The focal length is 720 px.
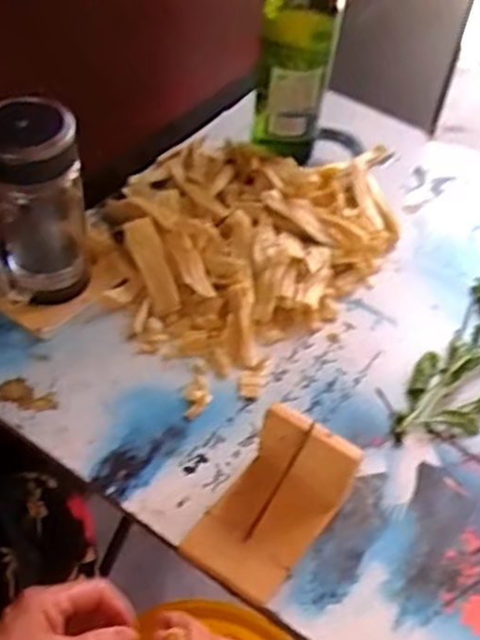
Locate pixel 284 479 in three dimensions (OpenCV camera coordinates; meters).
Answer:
(0.032, 0.116, 0.508)

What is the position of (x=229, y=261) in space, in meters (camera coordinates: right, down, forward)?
(-0.010, -0.051, 0.681)

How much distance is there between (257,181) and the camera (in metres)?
0.782

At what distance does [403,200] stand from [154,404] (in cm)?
38.7

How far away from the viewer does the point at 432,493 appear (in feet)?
1.814

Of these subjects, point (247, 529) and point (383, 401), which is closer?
point (247, 529)

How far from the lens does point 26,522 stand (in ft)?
1.917

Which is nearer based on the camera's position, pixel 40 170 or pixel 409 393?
pixel 409 393

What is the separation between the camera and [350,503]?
1.767 feet

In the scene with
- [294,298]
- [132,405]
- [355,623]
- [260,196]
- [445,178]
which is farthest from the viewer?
[445,178]

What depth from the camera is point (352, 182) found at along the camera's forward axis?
0.827 meters

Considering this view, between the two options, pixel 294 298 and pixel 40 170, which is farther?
pixel 40 170

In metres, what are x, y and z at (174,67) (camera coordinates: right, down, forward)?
(-0.078, -0.285, 0.878)

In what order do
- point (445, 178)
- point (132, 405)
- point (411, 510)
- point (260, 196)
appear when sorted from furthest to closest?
point (445, 178), point (260, 196), point (132, 405), point (411, 510)

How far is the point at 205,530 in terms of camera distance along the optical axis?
50.3cm

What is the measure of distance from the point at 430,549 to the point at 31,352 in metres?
0.377

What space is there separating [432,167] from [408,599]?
1.762 feet

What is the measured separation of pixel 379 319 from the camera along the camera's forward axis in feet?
2.266

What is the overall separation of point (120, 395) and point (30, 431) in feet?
0.270

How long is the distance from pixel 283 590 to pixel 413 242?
410 millimetres

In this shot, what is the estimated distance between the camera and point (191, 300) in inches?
26.36

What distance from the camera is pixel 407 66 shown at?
4.768 ft

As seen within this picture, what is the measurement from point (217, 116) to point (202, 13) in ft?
0.382
